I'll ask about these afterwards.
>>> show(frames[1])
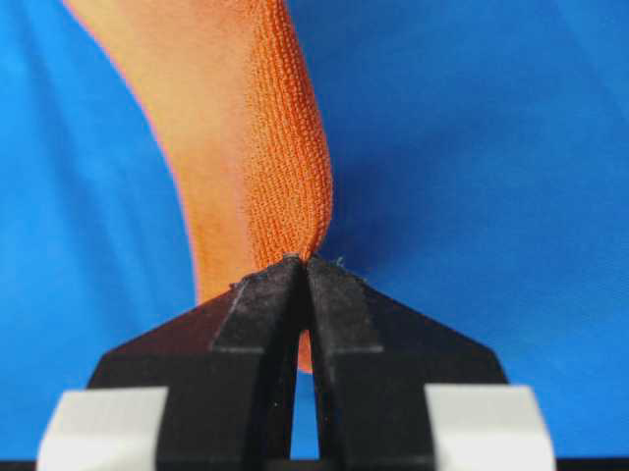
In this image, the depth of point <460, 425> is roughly 7.6 cm.
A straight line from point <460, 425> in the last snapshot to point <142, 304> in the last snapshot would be 28.1 cm long.
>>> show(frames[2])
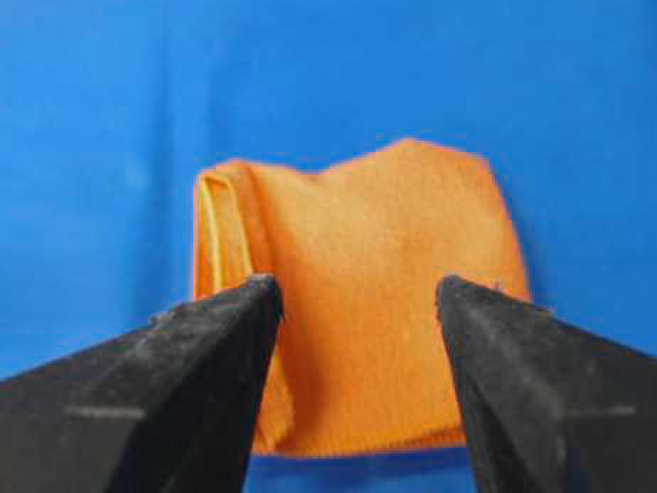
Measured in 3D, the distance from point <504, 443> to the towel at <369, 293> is 26.8 cm.
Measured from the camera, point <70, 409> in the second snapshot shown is 8.9 cm away.
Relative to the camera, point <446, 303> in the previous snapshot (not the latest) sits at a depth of 31.4 cm.
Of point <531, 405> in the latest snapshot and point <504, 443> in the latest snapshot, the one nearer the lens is point <531, 405> in the latest snapshot.
